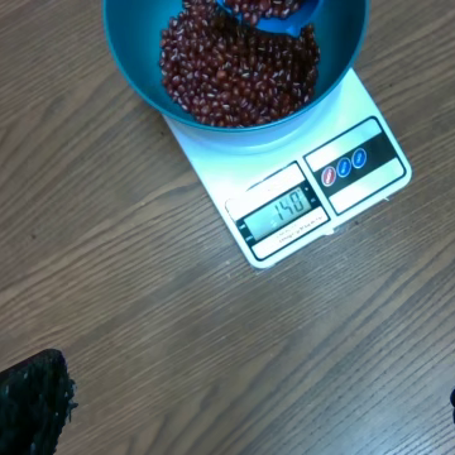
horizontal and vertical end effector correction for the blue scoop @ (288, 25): 10 millimetres right; 73 millimetres up
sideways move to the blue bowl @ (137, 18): 95 millimetres left
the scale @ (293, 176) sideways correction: 18 millimetres right
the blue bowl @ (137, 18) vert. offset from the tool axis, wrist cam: 79 millimetres up
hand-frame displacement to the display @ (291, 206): 16 millimetres right; 58 millimetres down; 236 millimetres forward
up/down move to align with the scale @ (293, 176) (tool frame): 36 millimetres down
